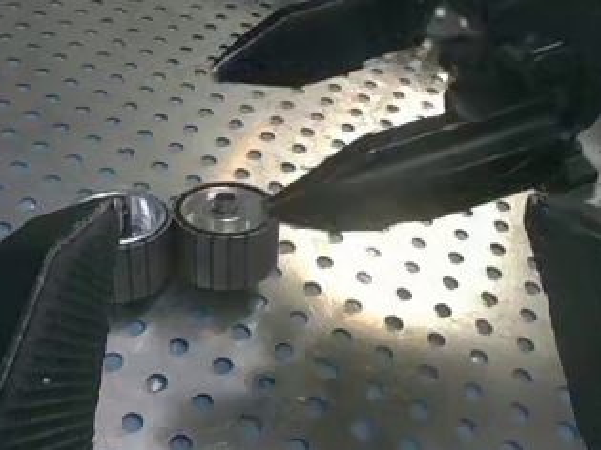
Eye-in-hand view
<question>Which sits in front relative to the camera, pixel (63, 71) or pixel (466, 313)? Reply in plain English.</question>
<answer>pixel (466, 313)</answer>
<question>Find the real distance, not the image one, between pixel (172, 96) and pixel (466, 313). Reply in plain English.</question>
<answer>My estimate is 6.0 inches.</answer>
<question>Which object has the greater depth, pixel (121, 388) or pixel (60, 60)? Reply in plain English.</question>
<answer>Pixel (60, 60) is more distant.</answer>
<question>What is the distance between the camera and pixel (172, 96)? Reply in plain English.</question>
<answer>The camera is 12.7 inches from pixel (172, 96).</answer>
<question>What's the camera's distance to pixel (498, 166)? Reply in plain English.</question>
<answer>I'd say 7.6 inches.</answer>
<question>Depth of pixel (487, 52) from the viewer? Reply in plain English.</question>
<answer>About 8.0 inches from the camera.</answer>
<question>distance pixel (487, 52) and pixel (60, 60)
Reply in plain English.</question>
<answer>Best guess: 7.9 inches.</answer>
